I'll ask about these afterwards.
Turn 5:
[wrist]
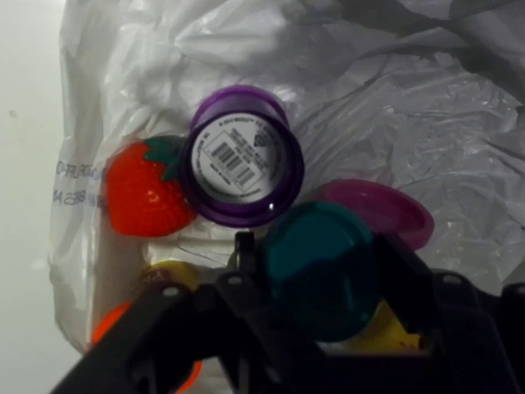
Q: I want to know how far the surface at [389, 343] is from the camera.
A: around 204 millimetres
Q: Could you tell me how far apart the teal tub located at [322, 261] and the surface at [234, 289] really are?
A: around 46 millimetres
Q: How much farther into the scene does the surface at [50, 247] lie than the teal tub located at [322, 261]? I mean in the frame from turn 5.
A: around 32 millimetres
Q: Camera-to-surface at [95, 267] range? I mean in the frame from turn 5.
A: around 191 millimetres
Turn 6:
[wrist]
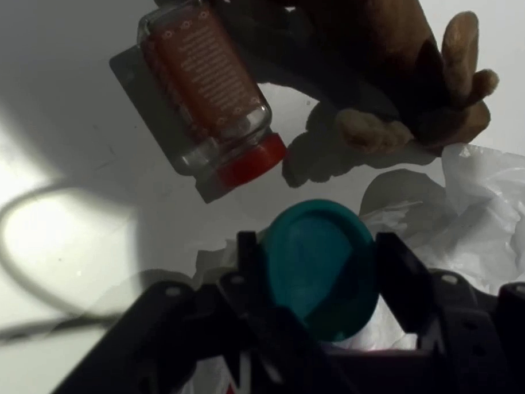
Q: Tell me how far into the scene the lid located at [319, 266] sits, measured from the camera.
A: around 160 millimetres
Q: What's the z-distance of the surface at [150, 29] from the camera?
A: around 229 millimetres
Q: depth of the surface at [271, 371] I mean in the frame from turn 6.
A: around 84 millimetres
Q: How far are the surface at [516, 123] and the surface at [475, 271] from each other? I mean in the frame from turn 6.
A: around 132 millimetres
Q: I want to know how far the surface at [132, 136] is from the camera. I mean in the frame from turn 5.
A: around 187 millimetres
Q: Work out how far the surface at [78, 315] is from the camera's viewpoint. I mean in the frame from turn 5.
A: around 188 millimetres
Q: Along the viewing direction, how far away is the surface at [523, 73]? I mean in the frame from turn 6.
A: around 364 millimetres
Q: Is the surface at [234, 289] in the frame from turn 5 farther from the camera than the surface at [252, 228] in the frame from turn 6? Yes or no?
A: no
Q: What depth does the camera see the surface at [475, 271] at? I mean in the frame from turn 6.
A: around 331 millimetres
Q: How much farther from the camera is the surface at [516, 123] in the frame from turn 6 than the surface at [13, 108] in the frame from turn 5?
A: 156 millimetres
